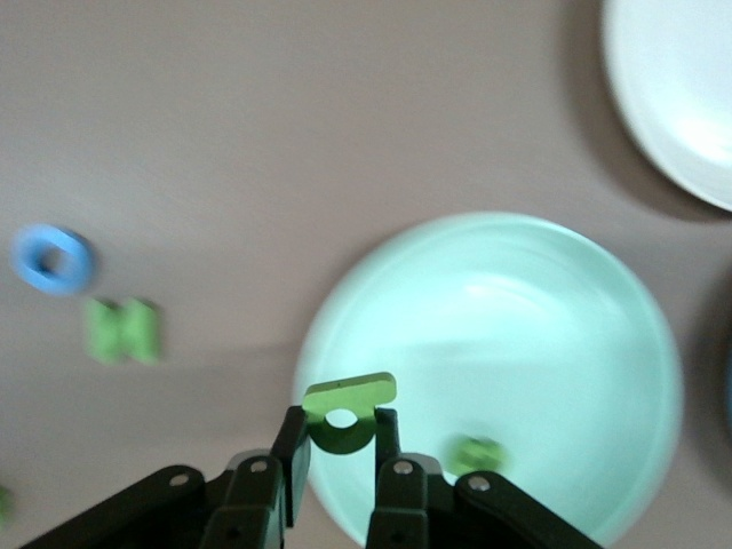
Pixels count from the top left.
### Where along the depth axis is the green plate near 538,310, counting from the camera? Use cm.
Roughly 24.4 centimeters

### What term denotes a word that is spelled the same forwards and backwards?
Such a word is called a palindrome.

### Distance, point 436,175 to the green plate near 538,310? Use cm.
Roughly 9.3 centimeters

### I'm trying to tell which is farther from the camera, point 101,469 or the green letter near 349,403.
Point 101,469

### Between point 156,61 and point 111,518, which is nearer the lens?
Point 111,518

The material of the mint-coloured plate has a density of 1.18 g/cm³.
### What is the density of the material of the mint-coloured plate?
The density of the plate's material is 1.18 g/cm³.

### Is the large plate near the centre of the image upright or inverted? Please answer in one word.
Upright

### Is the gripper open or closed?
Closed on a green piece.

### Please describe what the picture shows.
A black robotic gripper holds a green piece beside a mint-coloured plate on a greyish-brown surface, with other small green and blue pieces and parts of other dishes in view.

